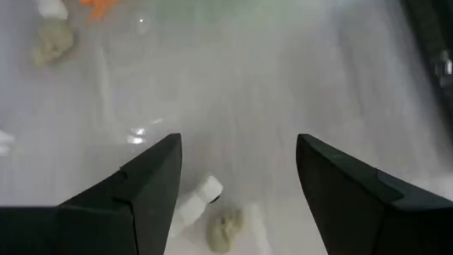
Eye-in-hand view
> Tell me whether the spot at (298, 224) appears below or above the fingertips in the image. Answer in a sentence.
In the image, the spot at (298, 224) is below the fingertips.
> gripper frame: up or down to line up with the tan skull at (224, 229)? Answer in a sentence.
For pointing at the tan skull at (224, 229), the required vertical shift in gripper coordinates is down.
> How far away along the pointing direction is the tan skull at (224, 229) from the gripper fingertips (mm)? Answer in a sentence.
The forward offset of the tan skull at (224, 229) from the gripper's fingertips along the approach axis is 17 millimetres.
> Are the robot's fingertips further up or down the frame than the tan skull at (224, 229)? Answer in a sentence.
In the frame, the robot's fingertips appear further up.
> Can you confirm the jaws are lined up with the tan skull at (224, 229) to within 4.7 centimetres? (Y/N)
N
